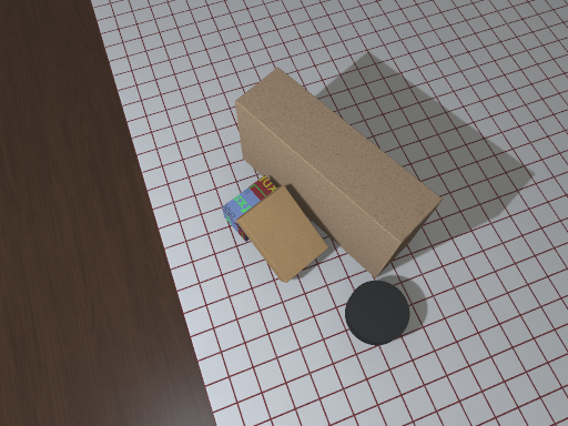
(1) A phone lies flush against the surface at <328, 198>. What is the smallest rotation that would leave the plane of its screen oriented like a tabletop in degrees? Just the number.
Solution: 90
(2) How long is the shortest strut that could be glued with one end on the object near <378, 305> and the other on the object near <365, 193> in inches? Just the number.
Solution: 0.3
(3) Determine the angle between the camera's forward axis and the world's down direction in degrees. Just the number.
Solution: 23
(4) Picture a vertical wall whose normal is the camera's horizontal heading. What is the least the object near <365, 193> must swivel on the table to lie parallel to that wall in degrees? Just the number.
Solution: 45
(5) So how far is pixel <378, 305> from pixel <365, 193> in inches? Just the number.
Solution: 4.4
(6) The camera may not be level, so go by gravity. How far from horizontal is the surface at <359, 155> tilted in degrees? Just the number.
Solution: 0
